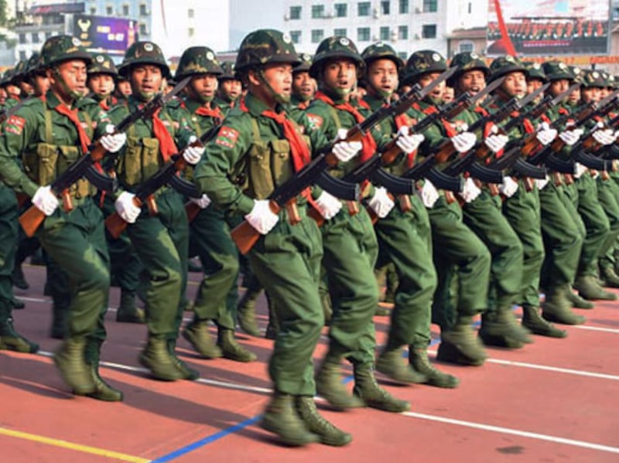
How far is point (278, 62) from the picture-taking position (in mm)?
6188

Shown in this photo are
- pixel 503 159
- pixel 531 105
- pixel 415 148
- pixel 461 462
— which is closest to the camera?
pixel 461 462

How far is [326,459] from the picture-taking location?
5617 mm

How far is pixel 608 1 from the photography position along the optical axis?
71188 millimetres

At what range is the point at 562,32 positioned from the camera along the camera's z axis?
73.6m

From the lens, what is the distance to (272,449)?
5754 millimetres

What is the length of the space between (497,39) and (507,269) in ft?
224

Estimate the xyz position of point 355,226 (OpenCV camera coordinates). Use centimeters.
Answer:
(26, -3, 640)

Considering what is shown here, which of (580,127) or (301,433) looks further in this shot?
(580,127)

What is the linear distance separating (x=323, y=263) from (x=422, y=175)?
1.25 m

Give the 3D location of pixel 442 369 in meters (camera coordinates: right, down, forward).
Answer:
(0.91, 0.94, 7.74)

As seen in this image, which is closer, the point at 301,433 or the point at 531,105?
the point at 301,433

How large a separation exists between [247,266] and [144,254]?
11.0 ft

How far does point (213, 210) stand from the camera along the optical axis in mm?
7938

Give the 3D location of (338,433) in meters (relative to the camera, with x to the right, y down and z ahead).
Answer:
(0.15, 1.03, 5.81)

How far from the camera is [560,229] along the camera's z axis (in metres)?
9.39

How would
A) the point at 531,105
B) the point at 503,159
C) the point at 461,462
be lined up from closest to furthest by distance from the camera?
1. the point at 461,462
2. the point at 503,159
3. the point at 531,105

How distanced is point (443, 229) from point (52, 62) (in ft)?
9.06

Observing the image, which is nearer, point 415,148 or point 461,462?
point 461,462

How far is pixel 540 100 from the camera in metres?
10.0

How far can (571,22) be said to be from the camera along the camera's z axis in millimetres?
73375

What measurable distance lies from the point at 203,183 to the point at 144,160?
6.12 ft

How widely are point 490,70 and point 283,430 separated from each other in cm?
447
